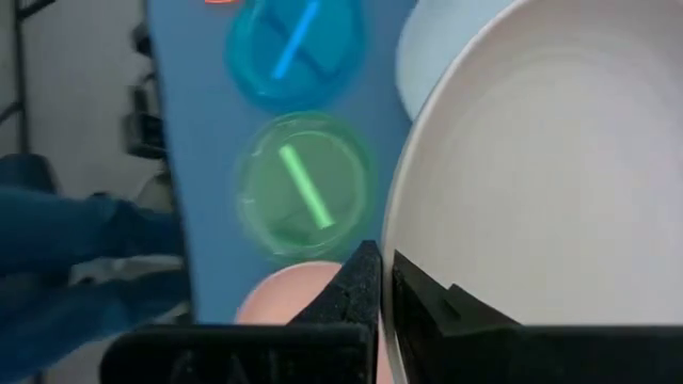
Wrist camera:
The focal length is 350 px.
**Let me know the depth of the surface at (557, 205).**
138 mm

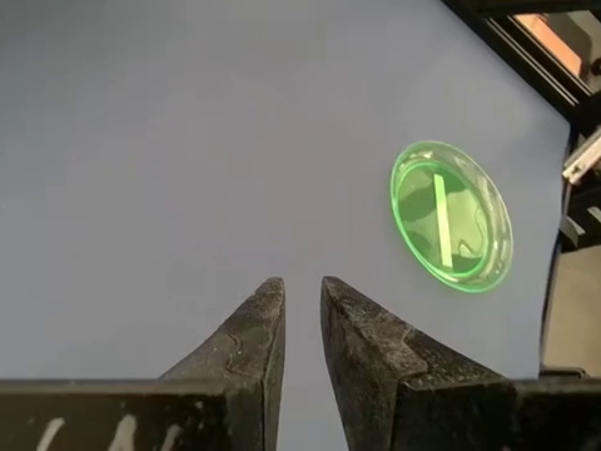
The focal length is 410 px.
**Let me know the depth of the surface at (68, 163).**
256 mm

